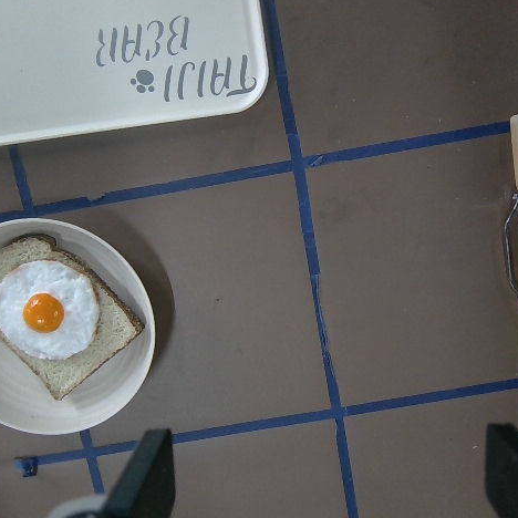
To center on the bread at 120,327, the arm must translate left.
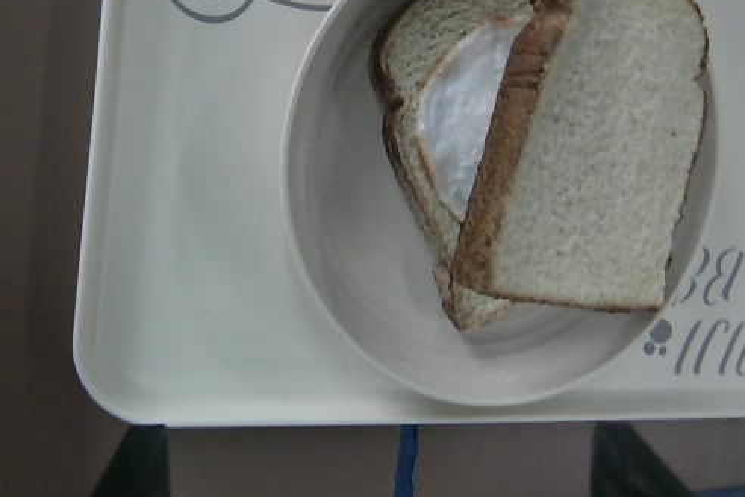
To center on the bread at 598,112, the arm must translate right.
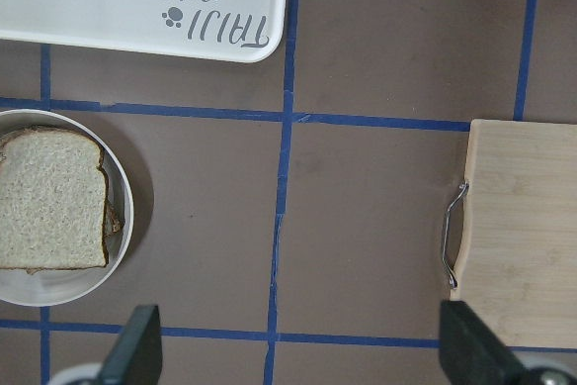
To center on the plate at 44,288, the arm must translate left.
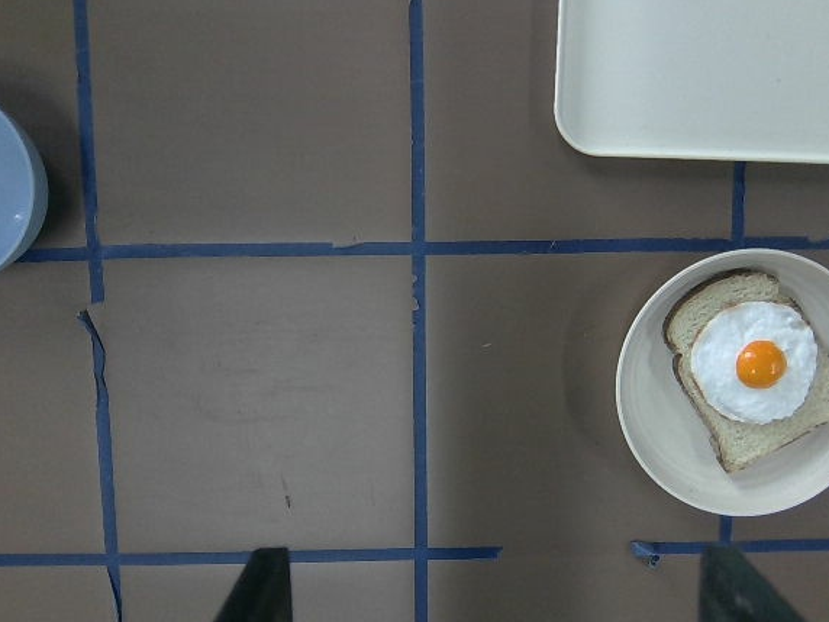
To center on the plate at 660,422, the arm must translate right.
